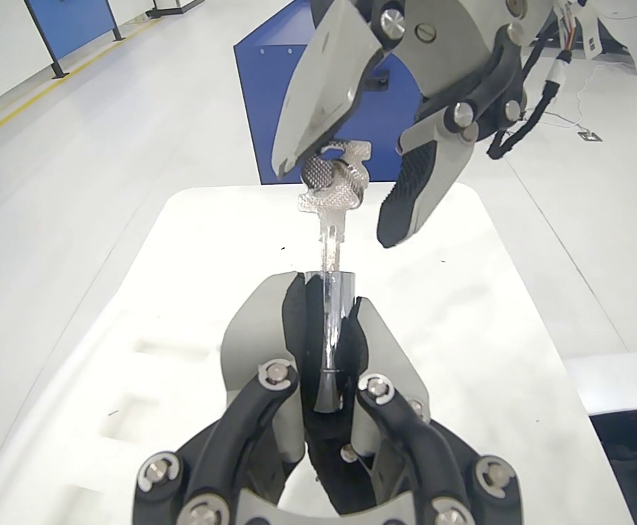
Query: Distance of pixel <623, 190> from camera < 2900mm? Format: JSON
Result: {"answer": true}
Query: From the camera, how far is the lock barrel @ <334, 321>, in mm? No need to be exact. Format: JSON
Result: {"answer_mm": 111}
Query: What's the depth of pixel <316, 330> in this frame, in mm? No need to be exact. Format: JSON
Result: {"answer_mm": 111}
